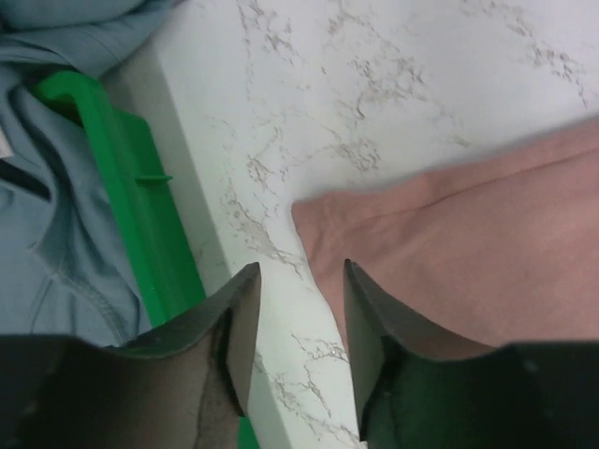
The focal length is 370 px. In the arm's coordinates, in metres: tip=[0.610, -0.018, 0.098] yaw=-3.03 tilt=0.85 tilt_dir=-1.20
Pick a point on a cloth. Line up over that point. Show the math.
Cloth: at (485, 245)
Where the gripper would land: (339, 248)
Error right in the image ≈ 0.082 m
Error up in the image ≈ 0.003 m
Image right, in the arm's axes = (cos(yaw), sin(yaw)) = (cos(-3.03), sin(-3.03)) = (-0.994, -0.111)
Image up, in the arm's axes = (-sin(yaw), cos(yaw)) = (0.111, -0.994)
Move = error right · image right + error up · image up = 0.082 · (-0.994, -0.111) + 0.003 · (0.111, -0.994) = (-0.081, -0.012) m
Target = tip + move = (0.610, -0.018) + (-0.081, -0.012) = (0.529, -0.030) m
Length of the move = √((-0.081)² + (-0.012)²) = 0.082 m
Lined up to begin with (within 0.02 m)? 0.082 ≥ 0.02, so no
